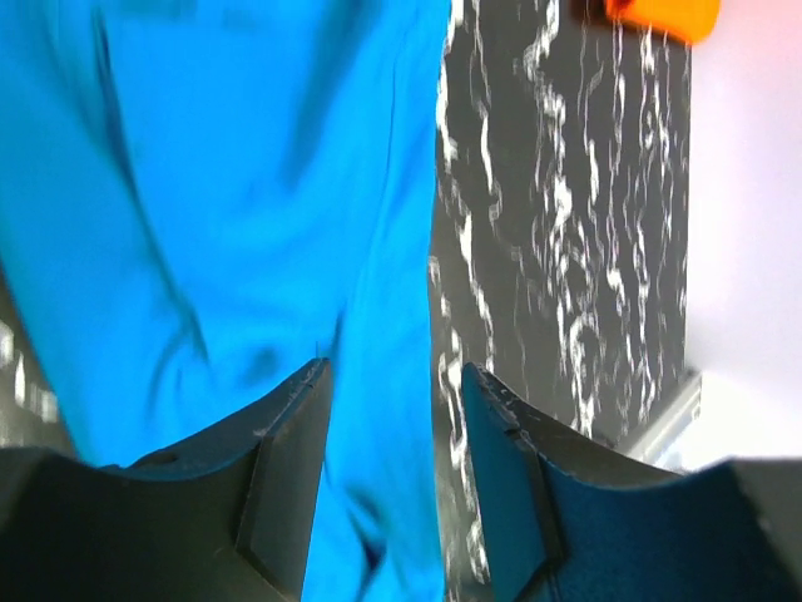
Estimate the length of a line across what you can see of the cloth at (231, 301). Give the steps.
Actual span ≈ 22.9 cm
Endpoints: (16, 301), (427, 301)
Span in the image = 427 − 16 = 411 px
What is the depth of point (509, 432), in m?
0.09
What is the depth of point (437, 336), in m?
0.38
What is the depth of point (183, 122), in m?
0.23
